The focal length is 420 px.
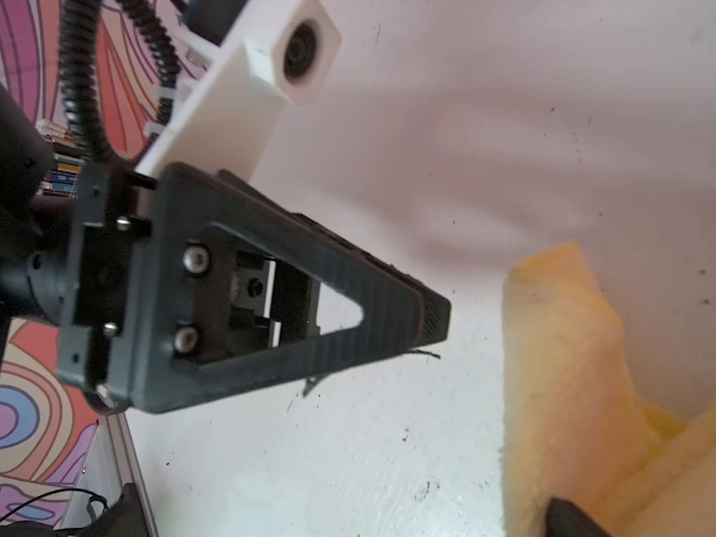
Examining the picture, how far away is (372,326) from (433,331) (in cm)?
2.4

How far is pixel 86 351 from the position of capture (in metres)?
0.132

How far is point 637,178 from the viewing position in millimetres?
189

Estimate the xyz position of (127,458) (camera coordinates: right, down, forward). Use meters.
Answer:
(-0.291, 0.223, 0.521)

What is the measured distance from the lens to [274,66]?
0.153 meters

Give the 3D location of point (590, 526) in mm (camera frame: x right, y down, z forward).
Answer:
(45, 47, 81)

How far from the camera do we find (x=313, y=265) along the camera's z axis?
4.87 inches

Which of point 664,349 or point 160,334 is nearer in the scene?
point 160,334

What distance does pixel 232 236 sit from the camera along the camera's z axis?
135mm

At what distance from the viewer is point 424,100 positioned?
0.998 feet

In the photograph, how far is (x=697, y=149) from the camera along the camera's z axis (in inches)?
6.95

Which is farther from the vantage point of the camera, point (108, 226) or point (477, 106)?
point (477, 106)

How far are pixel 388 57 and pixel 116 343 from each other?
29.9 centimetres

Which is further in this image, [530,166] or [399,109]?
[399,109]

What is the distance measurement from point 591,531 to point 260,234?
10.3 cm

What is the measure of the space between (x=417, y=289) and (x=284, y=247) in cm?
4.1

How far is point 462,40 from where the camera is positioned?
11.49 inches
